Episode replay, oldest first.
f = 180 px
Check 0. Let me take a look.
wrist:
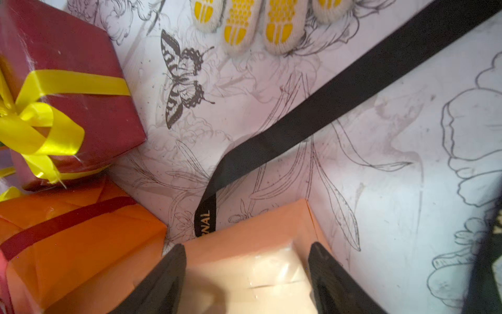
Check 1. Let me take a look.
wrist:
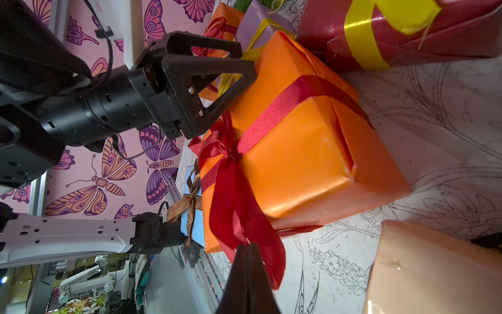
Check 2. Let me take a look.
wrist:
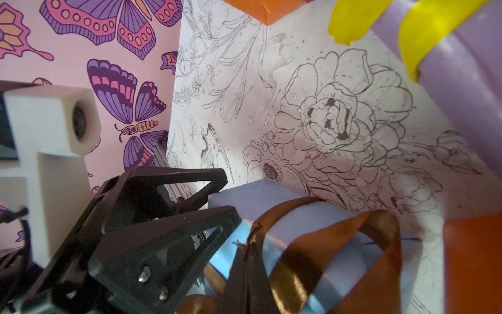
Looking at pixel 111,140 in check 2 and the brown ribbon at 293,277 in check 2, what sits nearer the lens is the brown ribbon at 293,277 in check 2.
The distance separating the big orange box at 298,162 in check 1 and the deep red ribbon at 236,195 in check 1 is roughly 5.7 cm.
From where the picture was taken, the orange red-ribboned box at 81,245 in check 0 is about 16.1 cm away.
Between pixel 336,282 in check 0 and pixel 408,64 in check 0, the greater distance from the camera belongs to pixel 408,64 in check 0.
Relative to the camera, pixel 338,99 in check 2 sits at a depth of 14.7 cm.
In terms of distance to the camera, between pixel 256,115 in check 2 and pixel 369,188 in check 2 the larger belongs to pixel 256,115 in check 2.
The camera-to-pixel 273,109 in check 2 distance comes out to 19.7 cm.
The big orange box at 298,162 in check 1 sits 11.3 cm from the camera.
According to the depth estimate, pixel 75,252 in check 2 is 9.6 cm from the camera.
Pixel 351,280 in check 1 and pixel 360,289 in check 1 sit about 1.0 cm from each other.
